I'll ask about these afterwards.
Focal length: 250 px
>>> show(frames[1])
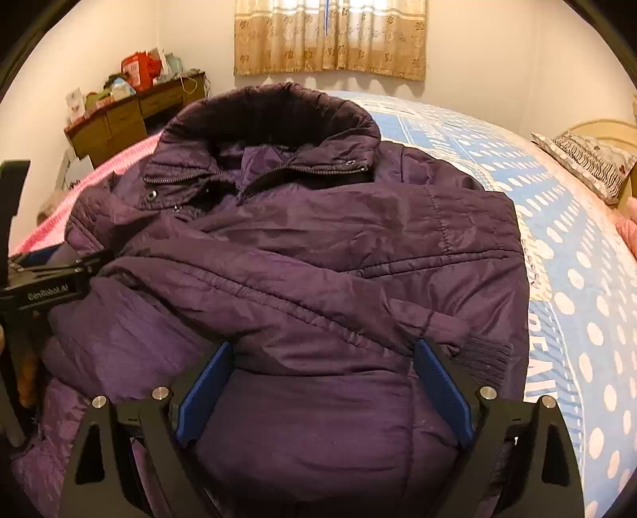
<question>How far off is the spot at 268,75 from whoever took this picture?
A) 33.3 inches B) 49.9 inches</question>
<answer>B)</answer>
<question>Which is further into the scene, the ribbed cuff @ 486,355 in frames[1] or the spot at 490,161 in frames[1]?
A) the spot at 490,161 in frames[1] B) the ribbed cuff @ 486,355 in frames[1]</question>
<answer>A)</answer>
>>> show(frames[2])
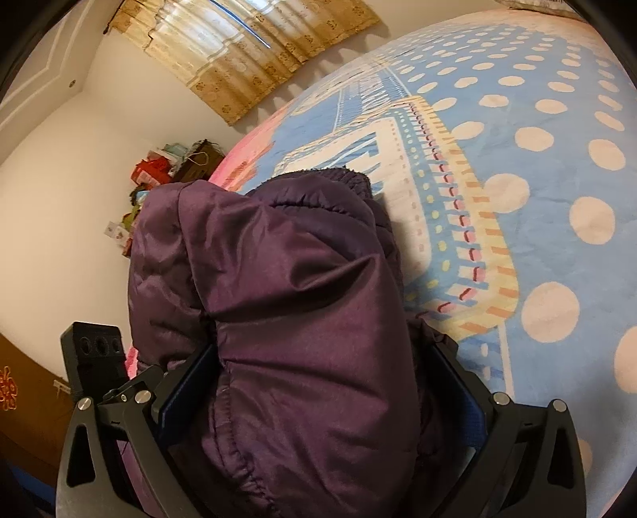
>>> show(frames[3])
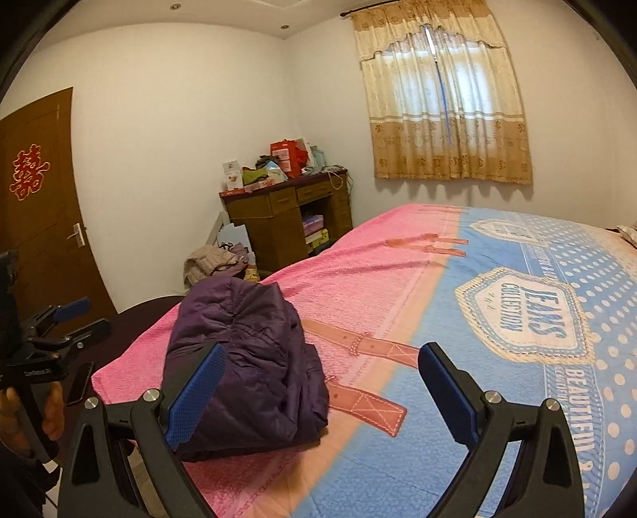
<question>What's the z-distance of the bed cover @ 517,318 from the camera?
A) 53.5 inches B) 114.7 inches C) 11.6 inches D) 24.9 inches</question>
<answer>C)</answer>
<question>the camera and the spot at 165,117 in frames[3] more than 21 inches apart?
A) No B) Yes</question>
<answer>B)</answer>
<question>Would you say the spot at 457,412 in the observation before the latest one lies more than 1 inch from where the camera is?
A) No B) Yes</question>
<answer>B)</answer>
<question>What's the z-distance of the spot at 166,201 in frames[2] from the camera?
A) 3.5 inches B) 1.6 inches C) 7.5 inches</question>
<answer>A)</answer>
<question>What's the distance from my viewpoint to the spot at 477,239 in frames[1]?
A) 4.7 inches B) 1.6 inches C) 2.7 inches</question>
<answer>A)</answer>
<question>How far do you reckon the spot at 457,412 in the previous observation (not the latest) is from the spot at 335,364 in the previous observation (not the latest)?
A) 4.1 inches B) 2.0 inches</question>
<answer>B)</answer>
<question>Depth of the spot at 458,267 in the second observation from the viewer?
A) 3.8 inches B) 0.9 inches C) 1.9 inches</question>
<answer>A)</answer>
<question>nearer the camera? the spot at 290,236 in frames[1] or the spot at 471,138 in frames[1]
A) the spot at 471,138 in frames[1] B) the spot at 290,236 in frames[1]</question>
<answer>B)</answer>
